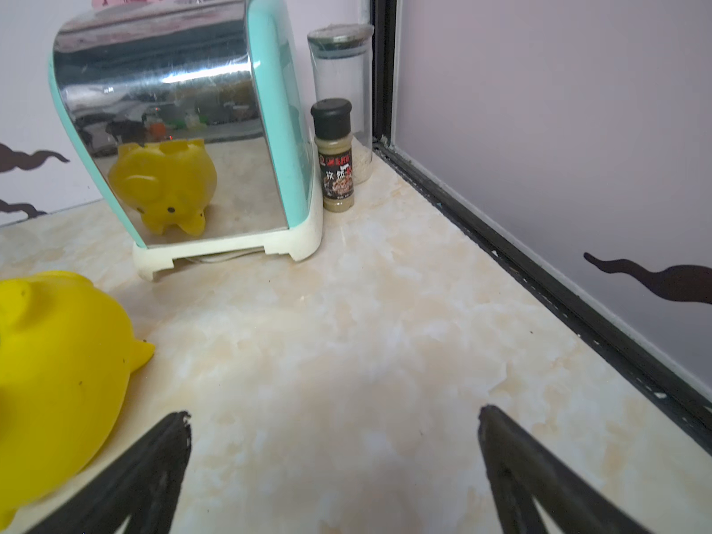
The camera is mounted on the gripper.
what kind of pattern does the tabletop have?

a beige marbled pattern

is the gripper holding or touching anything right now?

no, nothing

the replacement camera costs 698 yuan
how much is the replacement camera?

it costs 698 yuan.

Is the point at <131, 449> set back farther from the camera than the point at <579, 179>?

no

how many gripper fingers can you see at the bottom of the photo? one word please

two

